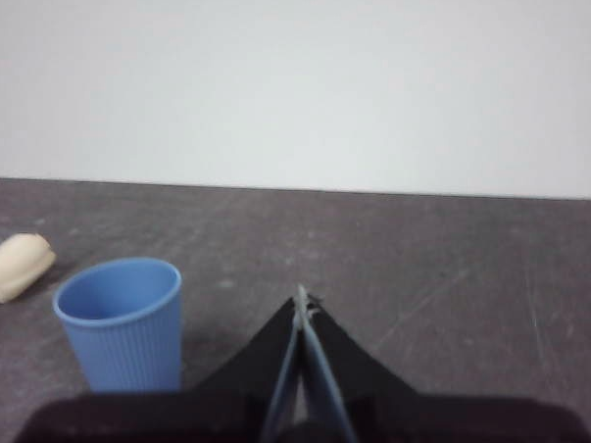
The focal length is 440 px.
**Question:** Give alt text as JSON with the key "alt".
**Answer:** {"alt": "Gripper view of a blue cup and a cream-colored object on a dark surface against a white background"}

**Question:** please estimate depth for the cup at (123, 324)
**Answer:** 28 centimeters

**Question:** How much further from the lens than point (470, 309) is point (129, 149)?
**Answer:** 35 centimeters

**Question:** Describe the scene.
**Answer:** A ribbed blue cup stands on a dark, mottled surface, with a rounded cream-colored object partly in view at the left edge. The gripper's dark, pointed fingers reach in from the bottom, and a plain white area fills the background.

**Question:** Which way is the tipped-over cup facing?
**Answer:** The cup isn't tipped over; it is standing upright.

